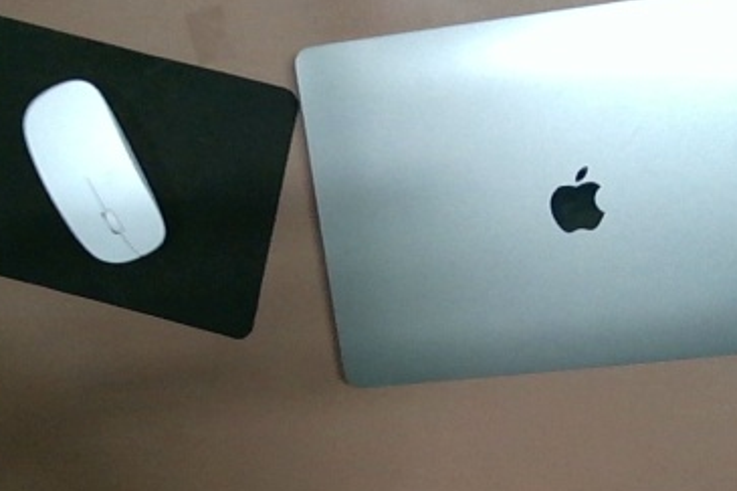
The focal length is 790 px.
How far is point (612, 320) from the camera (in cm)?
47.5
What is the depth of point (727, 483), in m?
0.51
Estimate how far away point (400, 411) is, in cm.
51.4
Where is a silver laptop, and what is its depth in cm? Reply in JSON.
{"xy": [584, 186], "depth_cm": 45.3}
